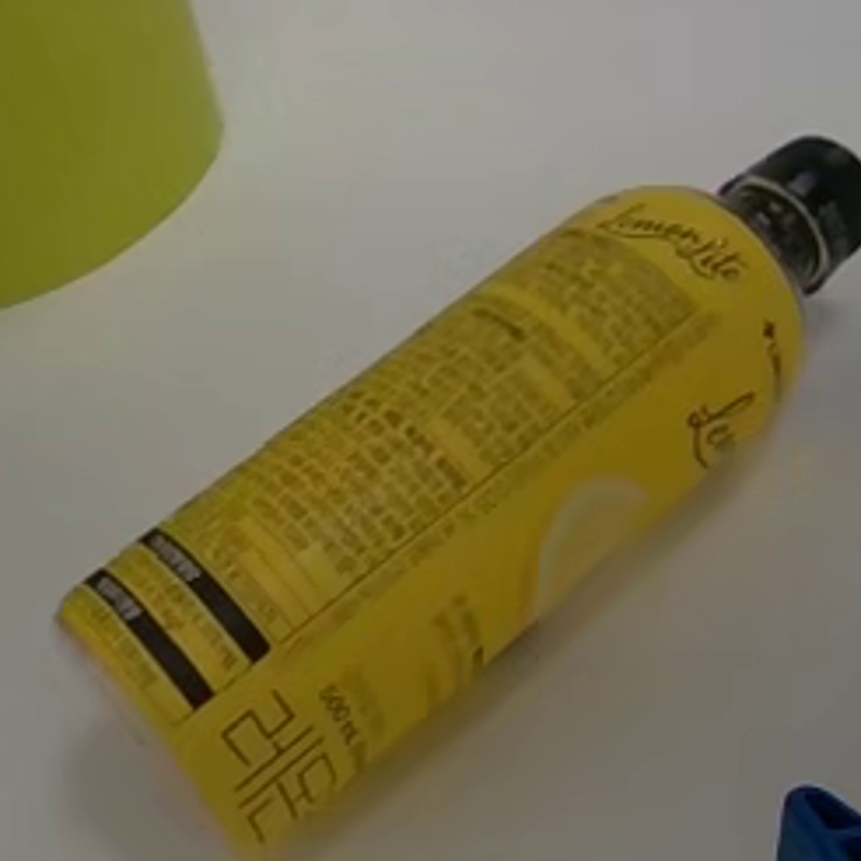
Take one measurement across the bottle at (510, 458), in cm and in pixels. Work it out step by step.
True span ≈ 6.1 cm
Opposite edges: (415, 334), (597, 570)
Apparent span = √((597 - 415)² + (570 - 334)²) = 298 px
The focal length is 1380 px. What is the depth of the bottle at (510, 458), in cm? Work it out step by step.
Depth = focal length · true span / apparent span = 1380 · 6.1 / 298 = 28.2 cm
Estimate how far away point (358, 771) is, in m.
0.269
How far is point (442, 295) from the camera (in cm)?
39.4
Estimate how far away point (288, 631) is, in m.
0.250
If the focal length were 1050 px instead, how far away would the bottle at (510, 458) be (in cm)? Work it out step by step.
Depth = focal length · true span / apparent span = 1050 · 6.1 / 298 = 21.5 cm
